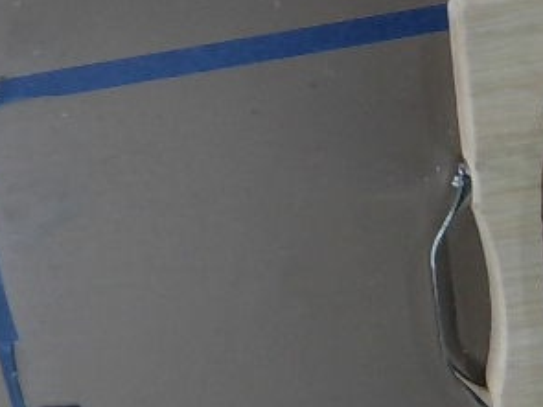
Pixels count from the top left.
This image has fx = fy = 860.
The spot at 35,273 — depth in cm? Format: JSON
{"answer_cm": 34.0}
What distance is the spot at 65,150 from the camera at in cm? Format: JSON
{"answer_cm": 32.1}
Need depth of the spot at 74,45 from the camera. Report lengths in cm. Format: JSON
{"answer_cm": 30.6}
Depth estimate for the spot at 45,330, please. Report lengths in cm. Format: JSON
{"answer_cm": 35.0}
How much distance separates the camera from the spot at 490,183 in cm? Format: JSON
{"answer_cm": 31.3}
Depth of the spot at 442,236 from the viewer in cm? Format: JSON
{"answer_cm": 33.7}
